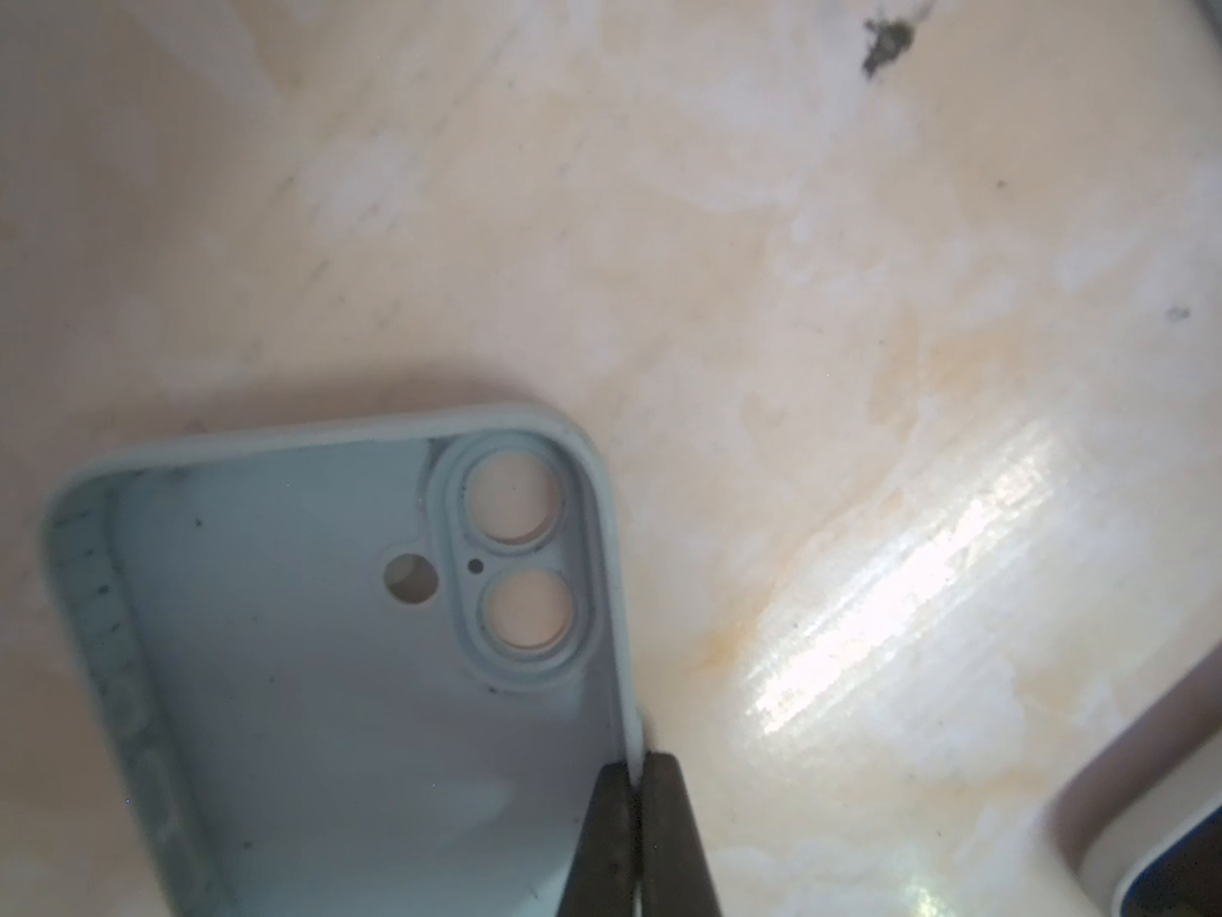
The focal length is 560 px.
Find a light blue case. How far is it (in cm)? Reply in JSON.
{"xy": [358, 759], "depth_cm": 9.4}
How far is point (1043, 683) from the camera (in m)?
0.101
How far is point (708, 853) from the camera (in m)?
0.105
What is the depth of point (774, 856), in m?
0.106
